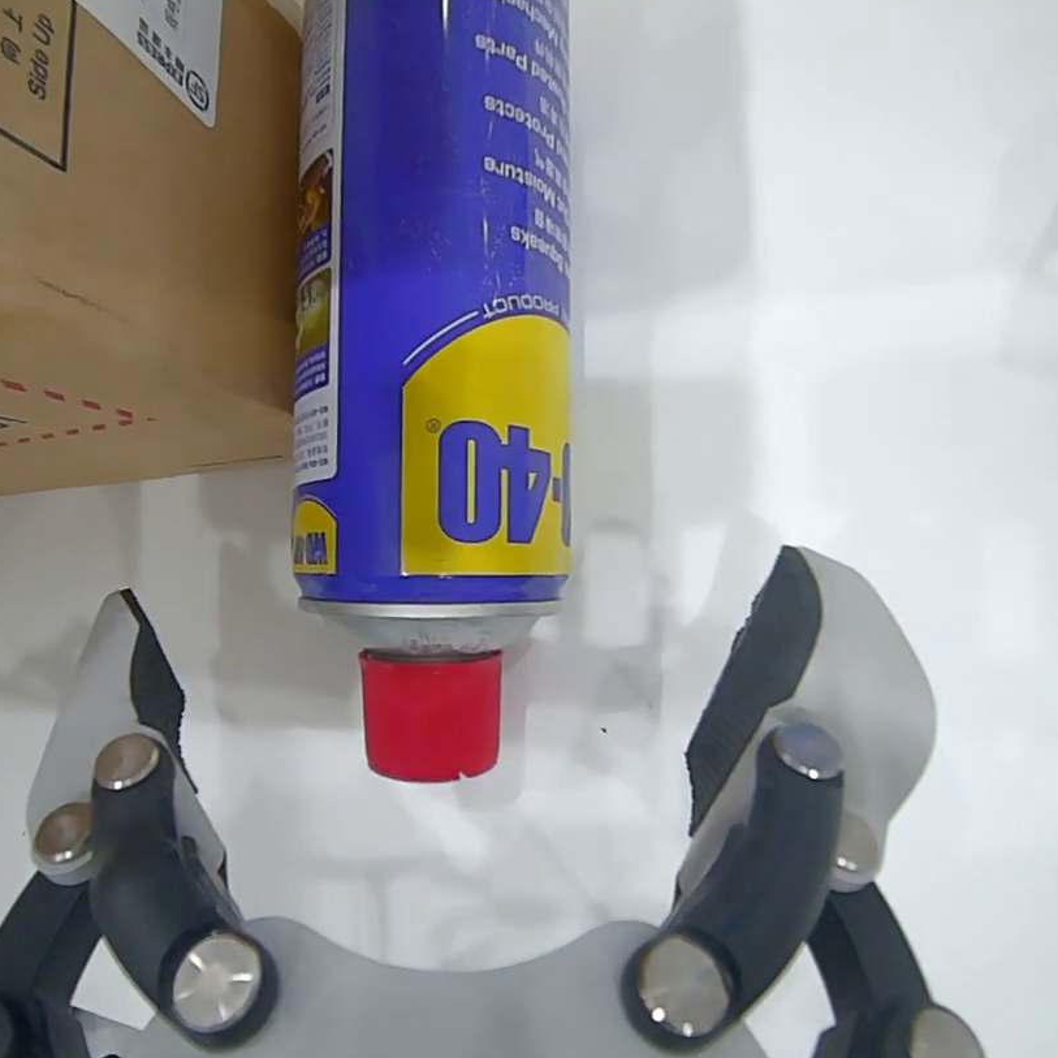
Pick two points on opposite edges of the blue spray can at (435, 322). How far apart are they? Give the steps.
Actual span: about 5.7 cm
Opposite edges: (296, 322), (570, 322)
Span in the image = 570 - 296 = 274 px
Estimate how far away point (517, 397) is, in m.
0.12
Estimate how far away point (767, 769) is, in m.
0.07
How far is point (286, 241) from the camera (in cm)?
14.2
